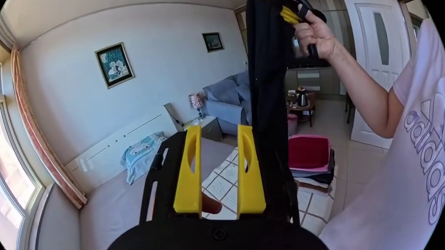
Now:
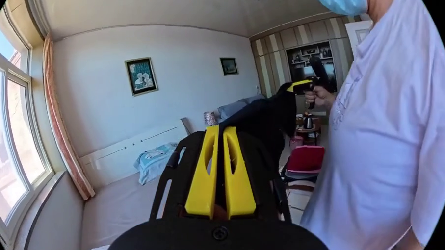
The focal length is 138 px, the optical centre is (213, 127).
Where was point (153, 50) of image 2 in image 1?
[125, 34]
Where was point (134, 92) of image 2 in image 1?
[109, 84]
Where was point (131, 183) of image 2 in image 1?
[120, 183]
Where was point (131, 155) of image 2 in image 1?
[116, 152]
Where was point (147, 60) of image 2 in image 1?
[120, 46]
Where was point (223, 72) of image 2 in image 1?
[207, 49]
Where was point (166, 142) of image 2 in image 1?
[151, 133]
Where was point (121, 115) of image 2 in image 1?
[99, 112]
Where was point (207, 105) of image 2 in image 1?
[192, 86]
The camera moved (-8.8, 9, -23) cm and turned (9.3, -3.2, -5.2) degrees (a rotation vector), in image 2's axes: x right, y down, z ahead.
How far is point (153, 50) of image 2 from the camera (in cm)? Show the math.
Match in image 1: (125, 34)
Lens distortion: too large to triangulate
Depth by eye ≈ 231.3 cm
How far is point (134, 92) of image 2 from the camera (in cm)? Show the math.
Match in image 1: (109, 84)
Lens distortion: too large to triangulate
Depth by eye ≈ 217.9 cm
